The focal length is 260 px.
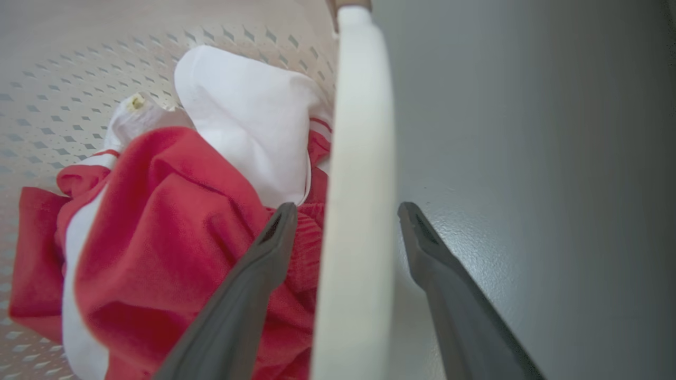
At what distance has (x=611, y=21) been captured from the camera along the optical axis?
0.170 meters

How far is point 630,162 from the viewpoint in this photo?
160 millimetres
